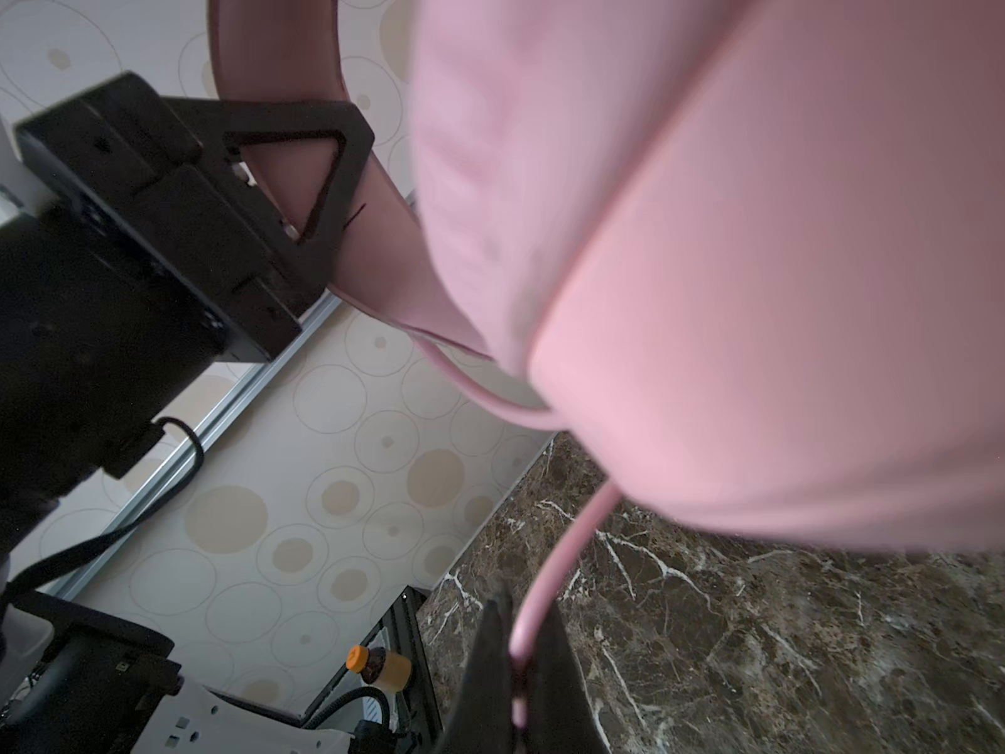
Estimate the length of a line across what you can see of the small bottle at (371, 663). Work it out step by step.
Physical size ≈ 9.6 cm
Opposite edges: (349, 653), (408, 681)
Apparent size = √((408 - 349)² + (681 - 653)²) = 65 px
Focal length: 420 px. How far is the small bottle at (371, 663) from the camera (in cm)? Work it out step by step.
Depth = focal length × physical size / apparent size = 420 × 9.6 / 65 = 62.0 cm
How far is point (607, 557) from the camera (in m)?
0.54
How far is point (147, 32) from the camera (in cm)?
49.7
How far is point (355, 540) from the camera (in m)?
0.72
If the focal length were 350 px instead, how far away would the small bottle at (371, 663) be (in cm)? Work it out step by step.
Depth = focal length × physical size / apparent size = 350 × 9.6 / 65 = 51.7 cm
